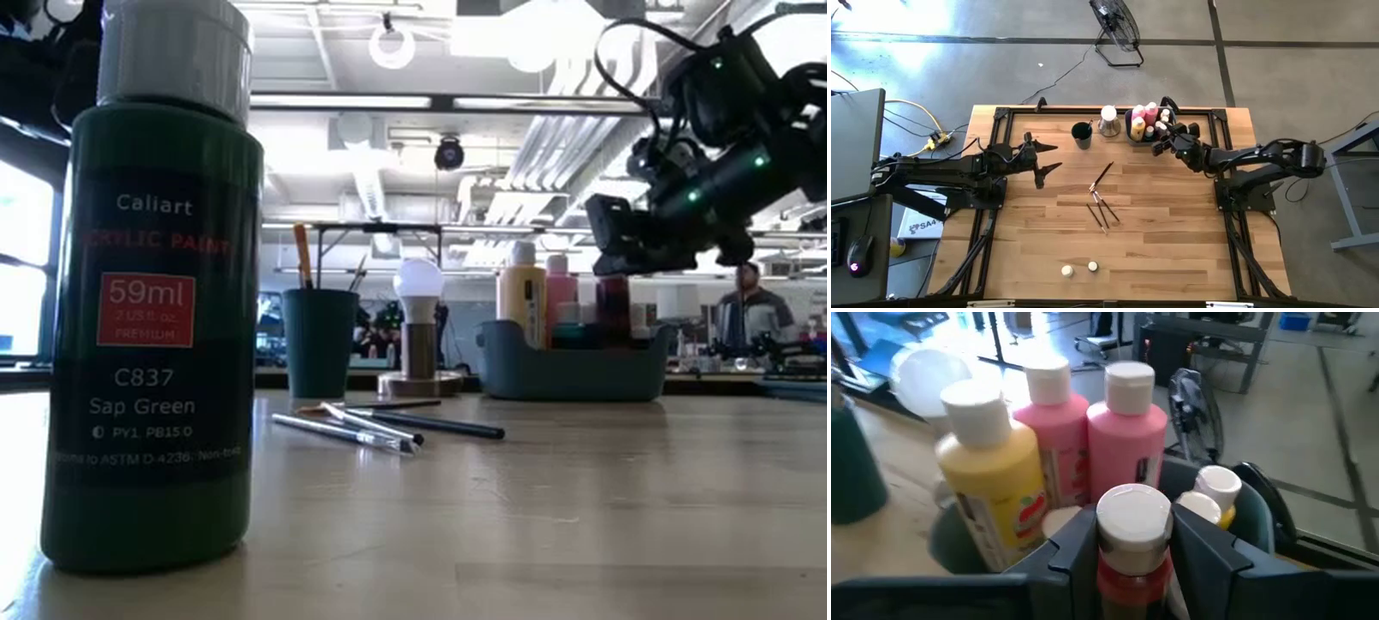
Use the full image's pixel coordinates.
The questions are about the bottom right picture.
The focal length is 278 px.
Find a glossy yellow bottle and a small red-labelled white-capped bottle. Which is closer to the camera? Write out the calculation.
Glossy yellow bottle: pixel (994, 483), depth ≈ 13.1 cm
Small red-labelled white-capped bottle: pixel (1130, 535), depth ≈ 8.7 cm
Compare the depths: 8.7 < 13.1
Closer: small red-labelled white-capped bottle
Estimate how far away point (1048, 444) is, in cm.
16.8
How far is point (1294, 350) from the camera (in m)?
3.978
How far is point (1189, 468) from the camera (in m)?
0.224
